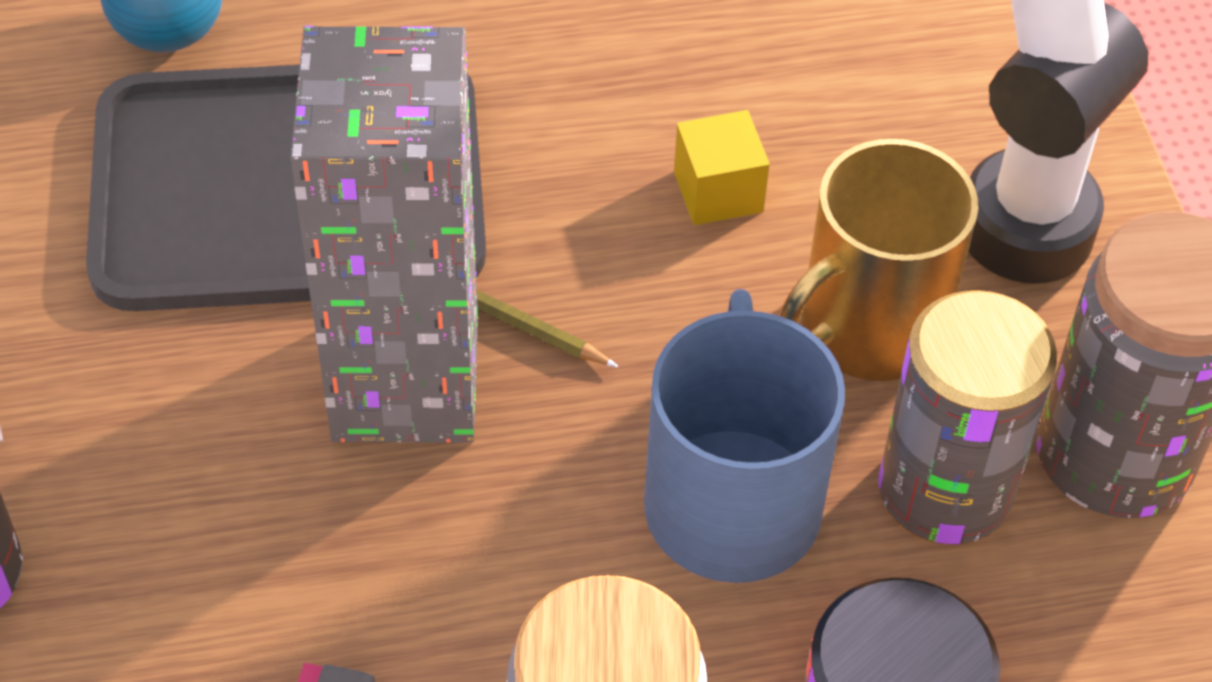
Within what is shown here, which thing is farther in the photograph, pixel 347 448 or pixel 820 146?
pixel 820 146

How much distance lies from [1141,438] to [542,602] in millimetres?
307

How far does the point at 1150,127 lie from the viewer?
2403mm

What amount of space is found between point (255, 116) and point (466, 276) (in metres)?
0.28

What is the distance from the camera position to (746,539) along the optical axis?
3.308 ft

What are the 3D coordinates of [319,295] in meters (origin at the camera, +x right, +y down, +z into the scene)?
(-0.129, -0.021, 0.986)

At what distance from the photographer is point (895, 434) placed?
1021 millimetres

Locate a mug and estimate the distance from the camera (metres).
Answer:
(741, 415), 1.074 metres

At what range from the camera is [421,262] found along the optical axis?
0.97 m

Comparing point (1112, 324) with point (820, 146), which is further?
point (820, 146)

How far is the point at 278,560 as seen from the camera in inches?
41.02

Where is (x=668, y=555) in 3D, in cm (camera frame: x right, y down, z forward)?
(3.0, 10.3, 104.8)

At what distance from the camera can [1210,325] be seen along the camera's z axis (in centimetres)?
95.2

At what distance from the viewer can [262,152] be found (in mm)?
1190

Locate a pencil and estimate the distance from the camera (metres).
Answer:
(540, 329), 1.114 metres

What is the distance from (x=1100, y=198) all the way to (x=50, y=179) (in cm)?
55.9

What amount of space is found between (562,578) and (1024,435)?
22.7cm

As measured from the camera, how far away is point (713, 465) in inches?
37.95
